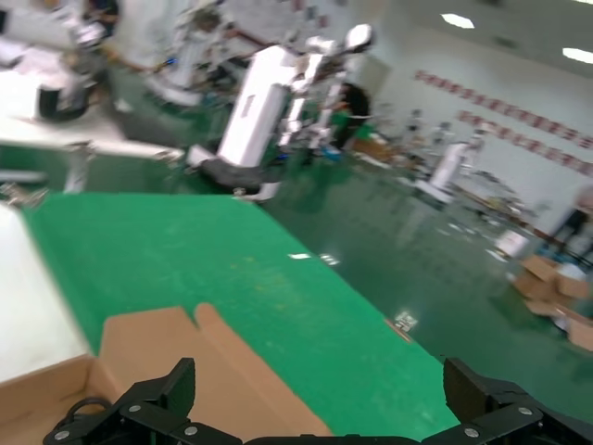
depth of the point at (204, 119) relative to the point at (386, 267), how much more
Give it in feet.
7.3 ft
Which one is farther, camera-wise: the point at (56, 184) or the point at (519, 354)?
The point at (519, 354)
Tell me how far into the scene the point at (332, 160) sits, measured from the camera. Give it in feet.
17.1 ft
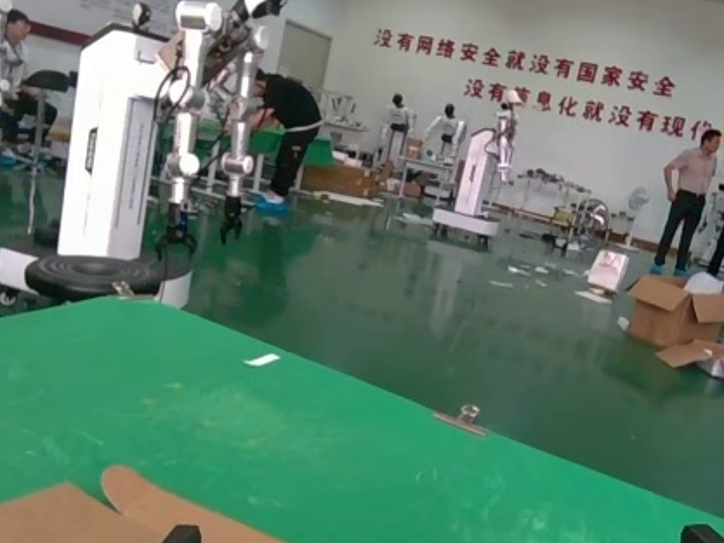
depth of the point at (47, 236) relative to the point at (398, 509), how much more
Give it in feet.
8.0 ft
Which one is farther, camera-wise: the point at (665, 11) or the point at (598, 332)?
The point at (665, 11)
Tell me how far into the scene the point at (645, 259) sits, measured from the camera. Give it in feet.
18.1 ft
